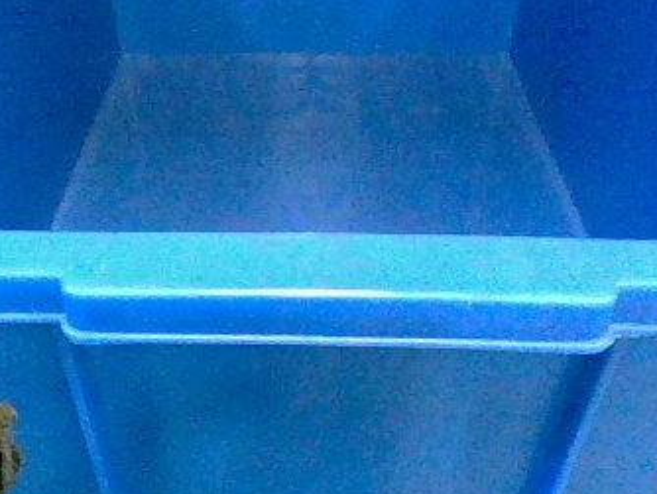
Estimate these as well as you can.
Q1. Estimate the camera's range to pixel [512, 201].
A1. 488 mm

Q2. distance camera pixel [553, 223]
A2. 471 mm

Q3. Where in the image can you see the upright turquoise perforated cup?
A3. not in frame

Q4. In the actual world, the box near [327, 290] is how far from pixel [331, 276]?
A4. 4 mm

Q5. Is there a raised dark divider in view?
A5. no

